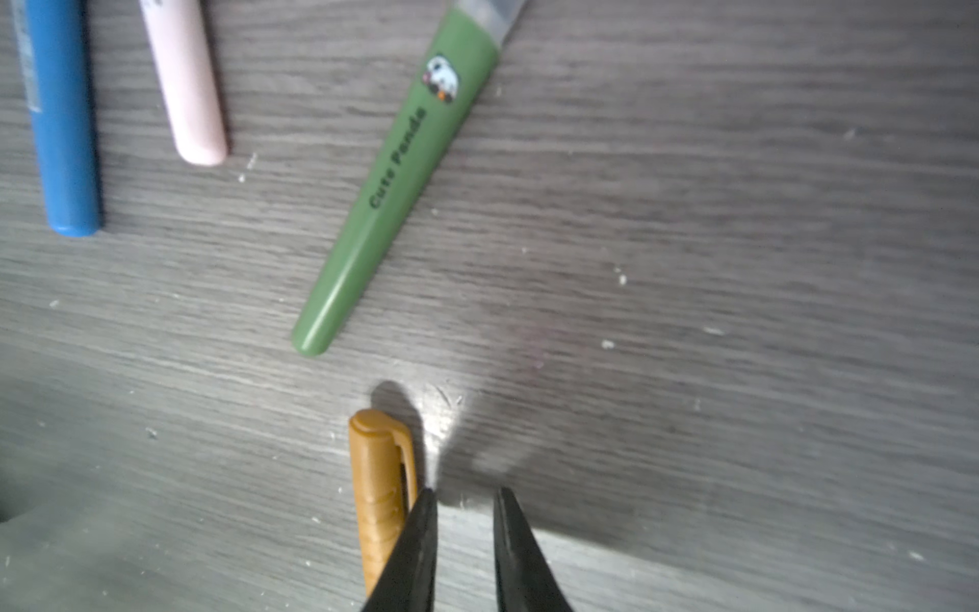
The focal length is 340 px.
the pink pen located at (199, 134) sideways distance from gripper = 7 centimeters to the left
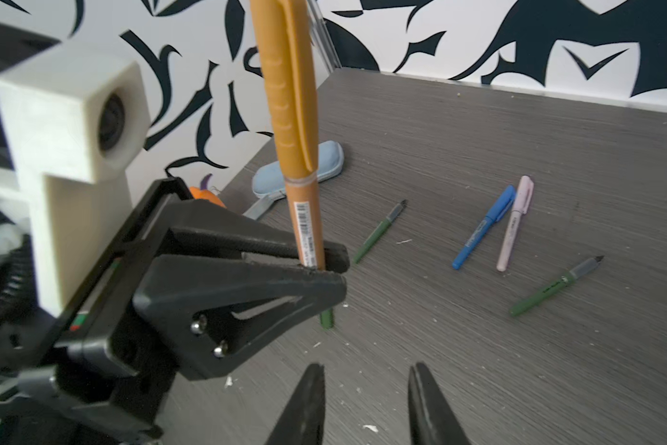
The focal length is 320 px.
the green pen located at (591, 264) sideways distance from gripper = 24 centimeters to the right
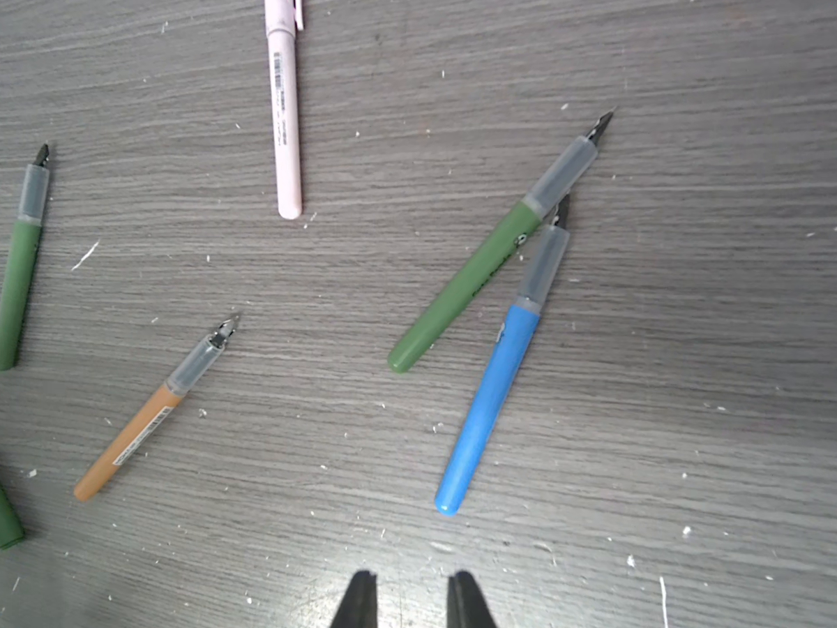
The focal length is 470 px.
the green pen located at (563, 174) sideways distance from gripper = 5 centimeters to the right
